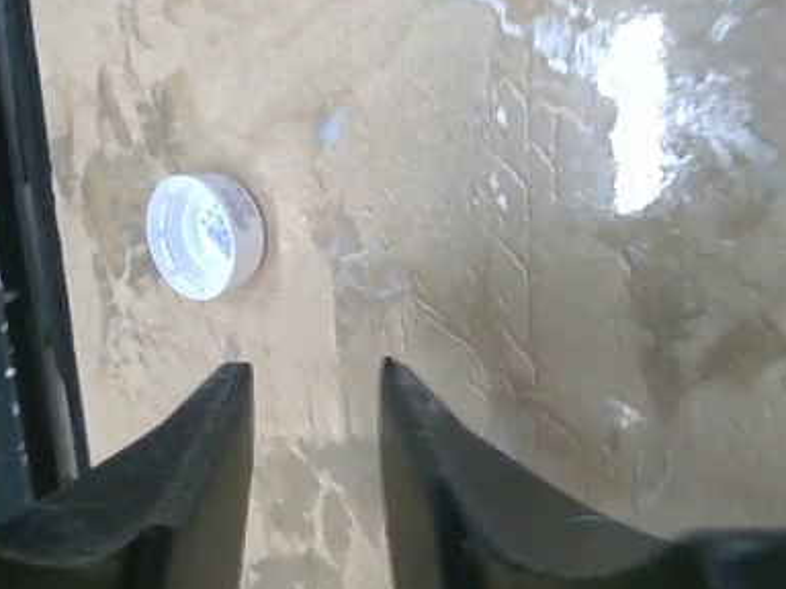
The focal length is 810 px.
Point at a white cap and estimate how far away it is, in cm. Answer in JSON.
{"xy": [205, 219], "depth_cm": 21.0}
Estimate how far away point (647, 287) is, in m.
0.146
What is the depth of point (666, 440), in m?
0.150
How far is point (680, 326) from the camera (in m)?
0.144
